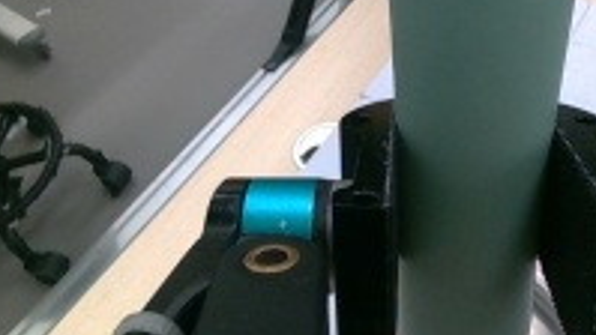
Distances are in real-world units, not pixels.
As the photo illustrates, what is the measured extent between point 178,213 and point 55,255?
2.774ft

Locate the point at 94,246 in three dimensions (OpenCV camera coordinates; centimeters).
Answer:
(-37.7, 14.8, 132.4)

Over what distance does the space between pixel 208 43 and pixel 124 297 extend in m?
1.220

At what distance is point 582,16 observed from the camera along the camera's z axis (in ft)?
1.797

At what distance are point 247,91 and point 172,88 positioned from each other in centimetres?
18.2

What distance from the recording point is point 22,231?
1.383 metres

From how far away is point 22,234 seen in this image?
54.16 inches

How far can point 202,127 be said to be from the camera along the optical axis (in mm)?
1460

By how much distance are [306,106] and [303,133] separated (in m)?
0.030

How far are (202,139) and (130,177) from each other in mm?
162

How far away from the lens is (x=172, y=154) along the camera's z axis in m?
1.429

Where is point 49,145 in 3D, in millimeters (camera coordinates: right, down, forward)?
(-459, -45, 1314)

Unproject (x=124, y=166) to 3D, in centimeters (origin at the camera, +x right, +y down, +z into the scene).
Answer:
(-34.2, -0.6, 139.1)

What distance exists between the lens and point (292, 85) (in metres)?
0.570

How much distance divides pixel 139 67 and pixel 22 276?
0.552 meters

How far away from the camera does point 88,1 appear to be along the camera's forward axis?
1.820 m

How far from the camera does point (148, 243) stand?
50.7 cm

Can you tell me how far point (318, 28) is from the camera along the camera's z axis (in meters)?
1.580
